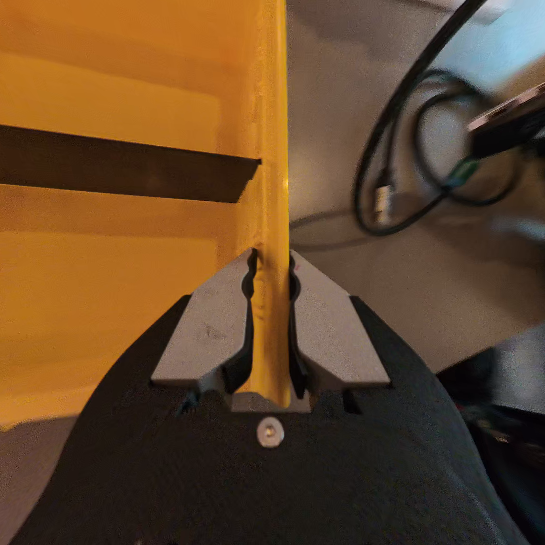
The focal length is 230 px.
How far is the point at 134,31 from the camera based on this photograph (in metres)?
0.184

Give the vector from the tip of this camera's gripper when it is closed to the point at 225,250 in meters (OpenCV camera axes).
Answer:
(-0.041, -0.005, 0.049)

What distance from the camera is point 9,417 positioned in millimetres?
146

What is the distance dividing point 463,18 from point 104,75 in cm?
24.1

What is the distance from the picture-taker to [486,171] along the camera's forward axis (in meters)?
0.294

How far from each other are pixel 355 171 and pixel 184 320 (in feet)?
0.787

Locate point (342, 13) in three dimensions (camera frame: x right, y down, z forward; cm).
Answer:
(7.8, -28.7, 25.4)

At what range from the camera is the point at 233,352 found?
0.235 feet

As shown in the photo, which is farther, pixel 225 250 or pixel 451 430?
pixel 225 250

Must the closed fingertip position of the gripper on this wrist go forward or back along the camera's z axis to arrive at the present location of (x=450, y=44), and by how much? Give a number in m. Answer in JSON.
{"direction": "forward", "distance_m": 0.136}

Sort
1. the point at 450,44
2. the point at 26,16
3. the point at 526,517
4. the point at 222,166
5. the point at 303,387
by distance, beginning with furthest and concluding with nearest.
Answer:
the point at 450,44, the point at 526,517, the point at 26,16, the point at 222,166, the point at 303,387

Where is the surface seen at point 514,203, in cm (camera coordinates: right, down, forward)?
(32.0, -9.1, 30.3)

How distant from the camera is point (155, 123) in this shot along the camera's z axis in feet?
0.638

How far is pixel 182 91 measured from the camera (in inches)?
7.90

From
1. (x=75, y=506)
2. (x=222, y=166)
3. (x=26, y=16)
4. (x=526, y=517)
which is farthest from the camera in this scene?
(x=526, y=517)

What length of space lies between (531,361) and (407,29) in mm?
761

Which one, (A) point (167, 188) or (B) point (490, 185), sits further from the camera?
(B) point (490, 185)

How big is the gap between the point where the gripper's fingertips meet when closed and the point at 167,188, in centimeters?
9.5

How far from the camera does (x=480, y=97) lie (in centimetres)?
29.4

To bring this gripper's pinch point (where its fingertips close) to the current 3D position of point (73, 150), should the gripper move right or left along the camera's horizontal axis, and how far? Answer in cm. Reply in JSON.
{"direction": "left", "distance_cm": 10.9}

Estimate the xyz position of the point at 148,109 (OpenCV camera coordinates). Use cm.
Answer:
(-10.5, -13.8, 19.4)

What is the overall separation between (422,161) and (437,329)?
0.191 m

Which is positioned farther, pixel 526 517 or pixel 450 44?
pixel 450 44

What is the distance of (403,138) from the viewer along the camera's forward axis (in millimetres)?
264

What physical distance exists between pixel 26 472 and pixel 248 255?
22.4cm

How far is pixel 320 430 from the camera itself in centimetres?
5.0

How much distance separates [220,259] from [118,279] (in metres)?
0.080
